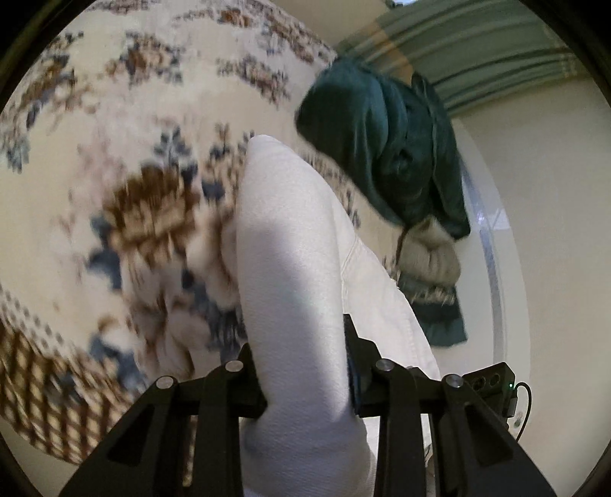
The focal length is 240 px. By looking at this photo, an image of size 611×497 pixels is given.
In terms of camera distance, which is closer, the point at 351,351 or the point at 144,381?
the point at 351,351

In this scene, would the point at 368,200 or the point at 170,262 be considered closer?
the point at 170,262

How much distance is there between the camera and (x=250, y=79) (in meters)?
0.439

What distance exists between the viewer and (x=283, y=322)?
92 millimetres

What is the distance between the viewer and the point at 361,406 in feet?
0.224

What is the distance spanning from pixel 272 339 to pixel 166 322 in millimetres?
242

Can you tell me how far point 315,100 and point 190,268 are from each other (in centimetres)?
48.2

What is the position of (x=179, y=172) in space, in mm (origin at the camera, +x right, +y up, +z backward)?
(-197, 127, -312)

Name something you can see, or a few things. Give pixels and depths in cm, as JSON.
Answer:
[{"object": "floral blanket", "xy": [126, 160], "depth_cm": 24.6}]

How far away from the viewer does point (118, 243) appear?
8.99 inches

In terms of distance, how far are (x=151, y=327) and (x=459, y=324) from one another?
84.7cm

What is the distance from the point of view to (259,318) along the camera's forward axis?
0.096 metres

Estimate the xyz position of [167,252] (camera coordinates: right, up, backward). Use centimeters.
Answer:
(-18.6, 0.2, -27.7)

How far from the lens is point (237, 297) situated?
34.0 cm

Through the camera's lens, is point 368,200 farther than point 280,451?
Yes

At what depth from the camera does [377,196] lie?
2.200ft

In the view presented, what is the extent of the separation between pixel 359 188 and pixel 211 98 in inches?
18.08

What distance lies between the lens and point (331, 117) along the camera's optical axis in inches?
19.54
